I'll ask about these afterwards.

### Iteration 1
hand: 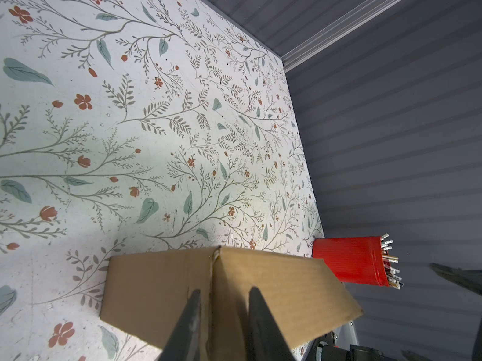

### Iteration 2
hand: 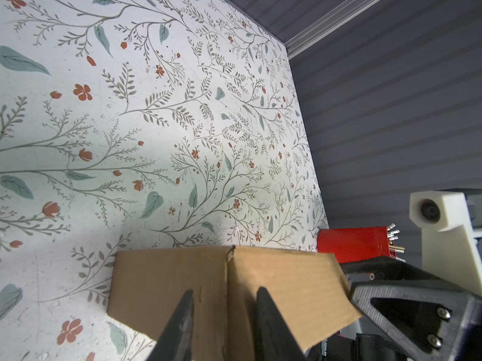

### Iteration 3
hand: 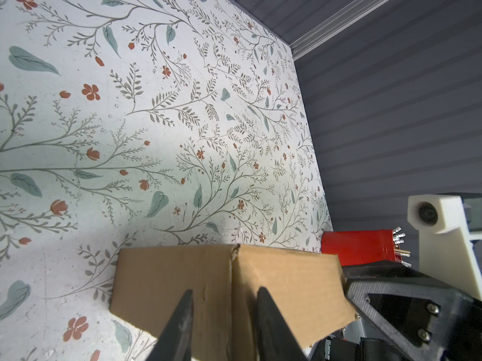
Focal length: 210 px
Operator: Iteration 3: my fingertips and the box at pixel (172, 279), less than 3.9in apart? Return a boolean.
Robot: True
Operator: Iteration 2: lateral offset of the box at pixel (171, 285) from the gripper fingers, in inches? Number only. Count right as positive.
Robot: -1.3
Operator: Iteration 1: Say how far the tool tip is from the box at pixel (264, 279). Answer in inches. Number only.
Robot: 1.3
